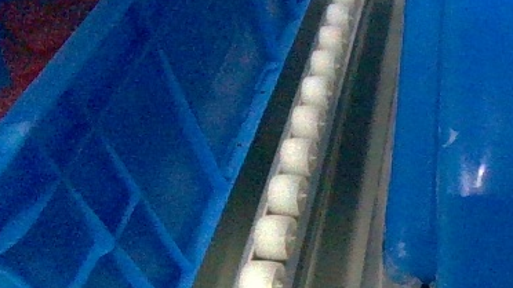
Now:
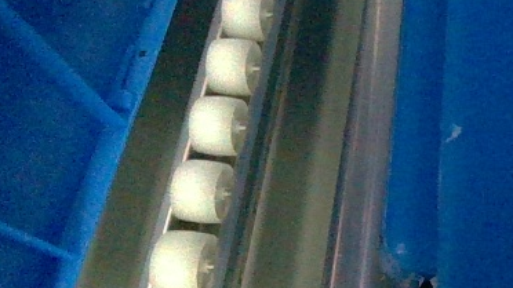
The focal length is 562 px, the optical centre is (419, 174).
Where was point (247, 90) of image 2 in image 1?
[307, 172]
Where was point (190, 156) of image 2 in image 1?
[267, 213]
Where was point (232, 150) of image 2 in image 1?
[296, 211]
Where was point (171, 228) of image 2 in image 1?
[253, 259]
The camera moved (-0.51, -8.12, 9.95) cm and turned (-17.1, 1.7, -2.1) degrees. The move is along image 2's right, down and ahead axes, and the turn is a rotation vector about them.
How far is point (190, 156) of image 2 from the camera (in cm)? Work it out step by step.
In image 1: (267, 213)
Lens distortion: small
Without the rotation = (267, 213) rotated by (17.1, -1.7, 2.1) degrees = (246, 36)
Shift in y = 36 − 156 = -120 px
Pixels from centre = 36 − 174 = -138 px
Depth = (focal length × move down − pixels from centre × move ahead) ÷ shift = (562 × (-8.12) − (-138) × 9.95) ÷ (-120) = (-4563.44 − (-1373.1)) ÷ (-120) = -3190.34 ÷ (-120) = 26.6 cm
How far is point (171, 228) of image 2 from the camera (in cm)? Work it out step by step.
In image 1: (253, 259)
Lens distortion: small
Without the rotation = (253, 259) rotated by (17.1, -1.7, 2.1) degrees = (234, 83)
Shift in y = 83 − 228 = -145 px
Pixels from centre = 83 − 174 = -91 px
Depth = (focal length × move down − pixels from centre × move ahead) ÷ shift = (562 × (-8.12) − (-91) × 9.95) ÷ (-145) = (-4563.44 − (-905.45)) ÷ (-145) = -3657.99 ÷ (-145) = 25.2 cm
